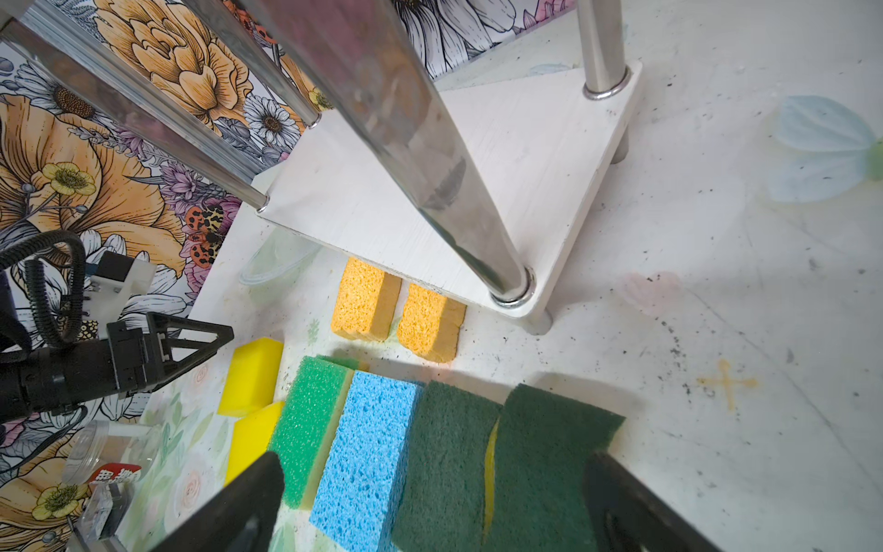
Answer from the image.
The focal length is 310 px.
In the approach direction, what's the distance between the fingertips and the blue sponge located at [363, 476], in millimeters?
About 98 millimeters
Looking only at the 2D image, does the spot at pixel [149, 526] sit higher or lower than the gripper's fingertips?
Lower
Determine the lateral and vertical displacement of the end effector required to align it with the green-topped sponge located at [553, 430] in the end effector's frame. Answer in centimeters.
7.7 centimeters right, 7.1 centimeters down
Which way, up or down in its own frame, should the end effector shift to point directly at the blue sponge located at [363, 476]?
Down
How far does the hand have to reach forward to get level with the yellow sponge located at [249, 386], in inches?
About 9.3 inches
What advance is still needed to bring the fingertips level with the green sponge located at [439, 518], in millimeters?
About 62 millimeters
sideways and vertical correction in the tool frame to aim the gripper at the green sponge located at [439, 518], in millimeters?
6 millimeters right, 136 millimeters down
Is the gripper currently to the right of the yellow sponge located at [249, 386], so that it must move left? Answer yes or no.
Yes
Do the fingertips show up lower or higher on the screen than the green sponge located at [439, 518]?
Higher
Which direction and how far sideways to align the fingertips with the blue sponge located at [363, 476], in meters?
0.053 meters left
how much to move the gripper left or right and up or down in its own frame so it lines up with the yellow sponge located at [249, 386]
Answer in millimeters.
224 millimeters left, 182 millimeters down
